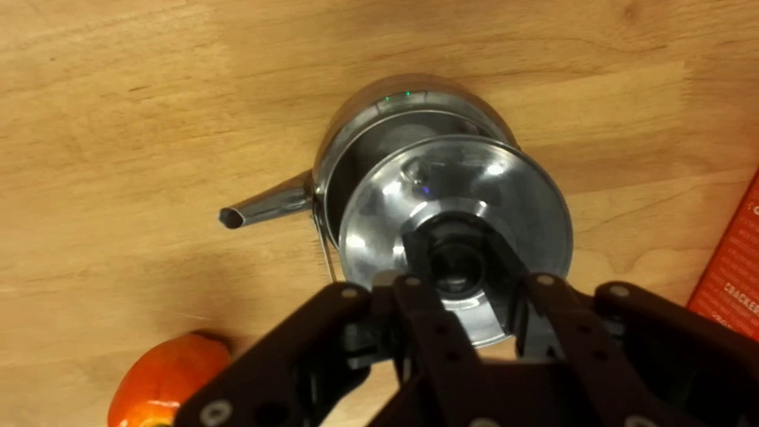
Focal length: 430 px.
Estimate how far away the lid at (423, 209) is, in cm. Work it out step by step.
Real span ~ 8.5 cm
Opposite edges: (343, 214), (564, 202)
Span in pixels = sqrt((564 - 343)**2 + (214 - 202)**2) = 221 px
Distance = focal length * real span / span in pixels = 430 * 8.5 / 221 = 16.5 cm
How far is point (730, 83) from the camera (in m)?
0.264
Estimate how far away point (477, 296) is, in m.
0.169
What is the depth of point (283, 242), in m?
0.310
